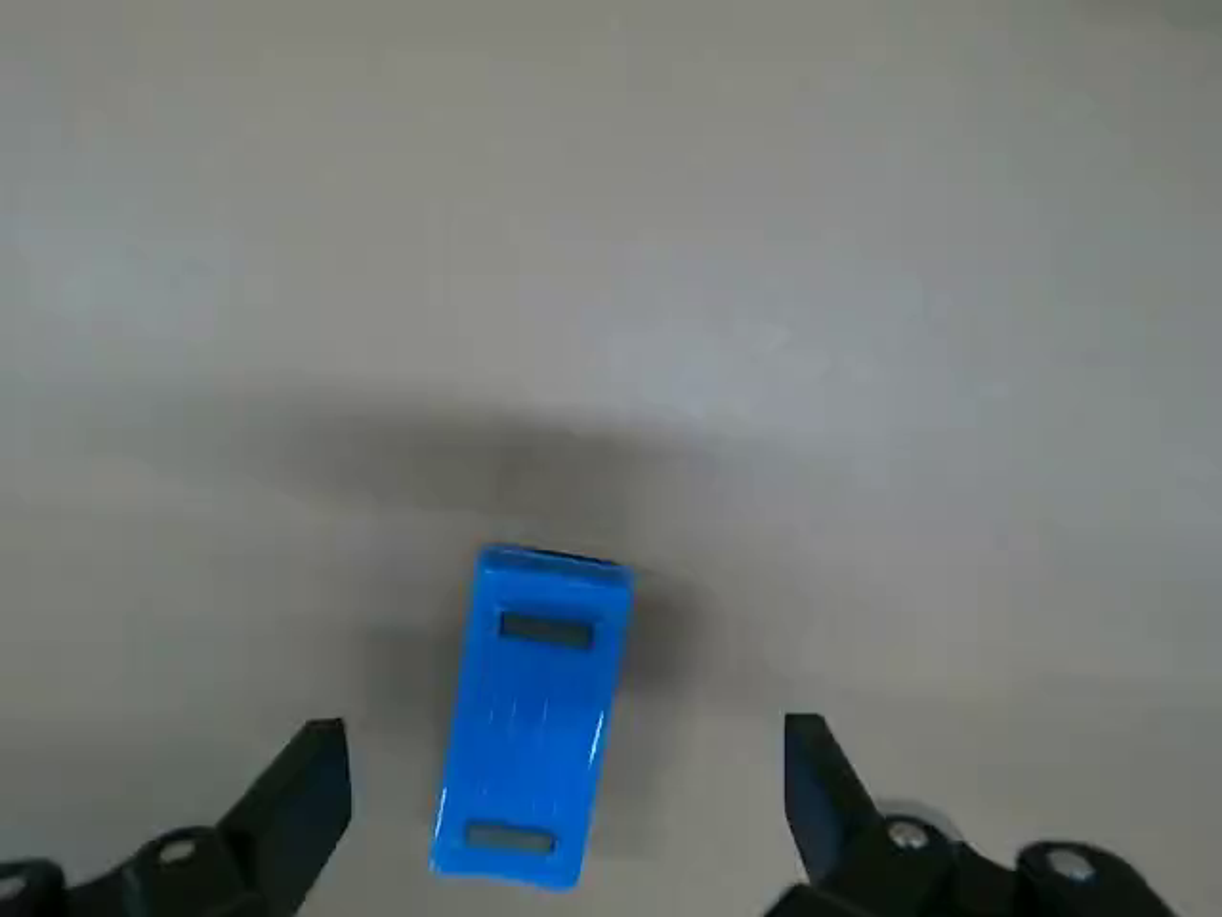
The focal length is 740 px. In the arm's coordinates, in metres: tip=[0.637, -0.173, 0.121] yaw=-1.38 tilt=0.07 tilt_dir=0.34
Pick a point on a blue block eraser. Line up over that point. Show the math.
Blue block eraser: at (548, 612)
Where the gripper would land: (590, 620)
Gap right in the picture ≈ -0.014 m
Gap up in the picture ≈ 0.003 m
Picture right, in the arm's axes = (cos(yaw), sin(yaw)) = (cos(-1.38), sin(-1.38)) = (0.190, -0.982)
Picture up, in the arm's axes = (-sin(yaw), cos(yaw)) = (0.982, 0.190)
Move = gap right × picture right + gap up × picture up = -0.014 × (0.190, -0.982) + 0.003 × (0.982, 0.190) = (0.000, 0.014) m
Target = tip + move = (0.637, -0.173) + (0.000, 0.014) = (0.637, -0.159) m
Distance to move = √(0.000² + 0.014²) = 0.014 m
Lined up already (within 0.02 m)? 0.014 < 0.02, so yes
